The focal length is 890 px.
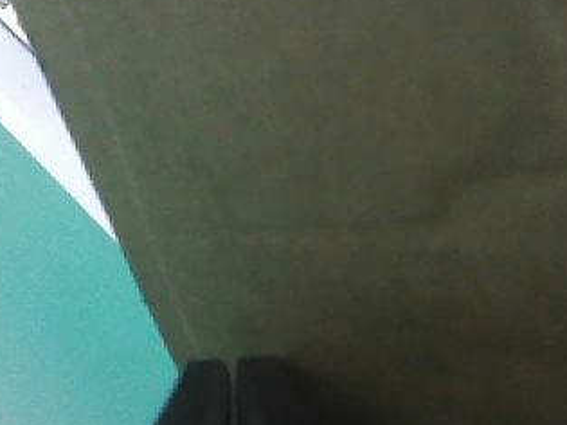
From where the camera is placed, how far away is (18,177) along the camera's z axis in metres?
0.772

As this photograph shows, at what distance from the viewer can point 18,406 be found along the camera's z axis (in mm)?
544

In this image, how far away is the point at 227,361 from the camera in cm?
13.6

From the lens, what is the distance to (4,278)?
0.637 meters

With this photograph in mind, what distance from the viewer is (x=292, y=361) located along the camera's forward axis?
0.118 meters

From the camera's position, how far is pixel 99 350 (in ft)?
2.158

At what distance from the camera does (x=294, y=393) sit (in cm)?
10.4
